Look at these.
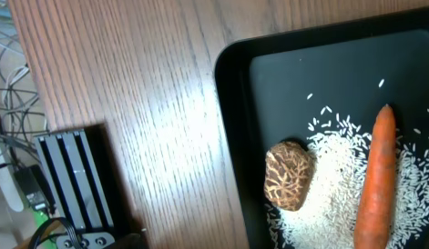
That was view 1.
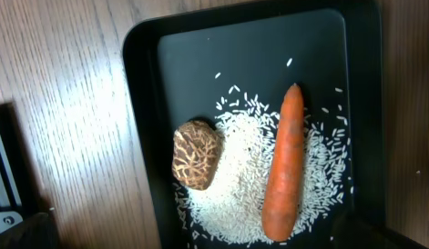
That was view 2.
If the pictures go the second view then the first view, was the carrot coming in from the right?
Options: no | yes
no
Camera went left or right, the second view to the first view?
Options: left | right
left
